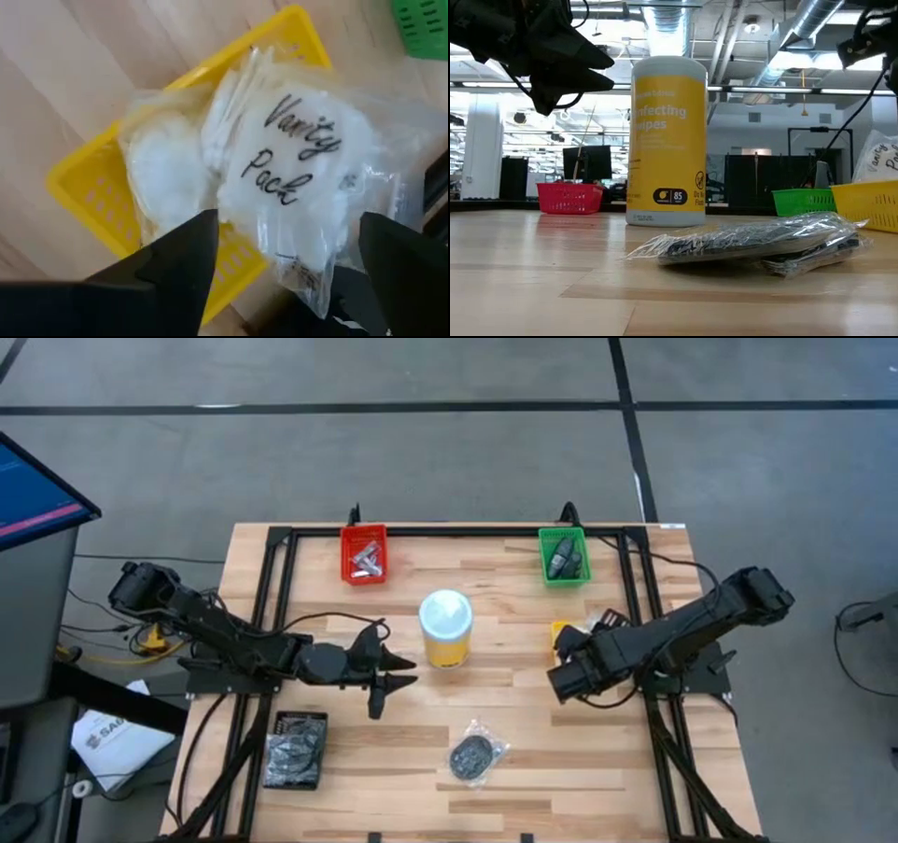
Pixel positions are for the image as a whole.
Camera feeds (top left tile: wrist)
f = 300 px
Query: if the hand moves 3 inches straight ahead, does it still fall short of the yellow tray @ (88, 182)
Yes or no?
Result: no
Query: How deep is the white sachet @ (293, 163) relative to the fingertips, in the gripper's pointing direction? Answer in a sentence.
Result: Moving straight along its axis, the tool tip reaches the level of the white sachet @ (293, 163) after 0.024 metres.
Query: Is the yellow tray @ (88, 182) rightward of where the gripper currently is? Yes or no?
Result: no
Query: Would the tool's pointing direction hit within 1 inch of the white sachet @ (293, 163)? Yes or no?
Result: yes
